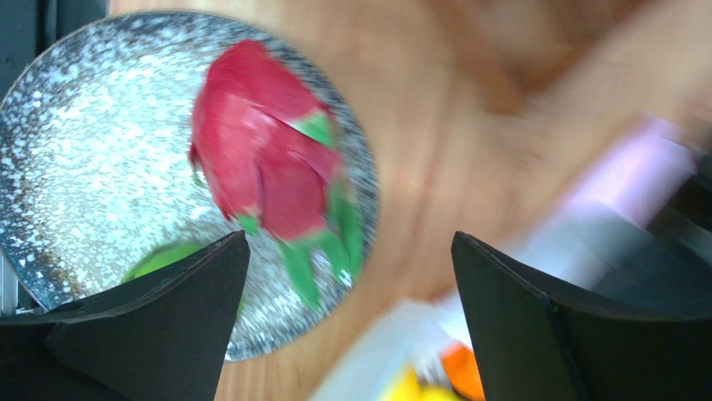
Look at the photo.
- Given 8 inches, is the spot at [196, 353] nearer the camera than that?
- Yes
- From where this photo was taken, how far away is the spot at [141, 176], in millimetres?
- 266 millimetres
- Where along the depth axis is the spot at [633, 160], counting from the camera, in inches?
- 13.9 inches
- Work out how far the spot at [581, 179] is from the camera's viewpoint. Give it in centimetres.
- 36.4 centimetres
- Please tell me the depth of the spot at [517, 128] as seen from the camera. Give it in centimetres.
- 33.4 centimetres
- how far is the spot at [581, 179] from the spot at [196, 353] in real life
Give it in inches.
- 15.3 inches
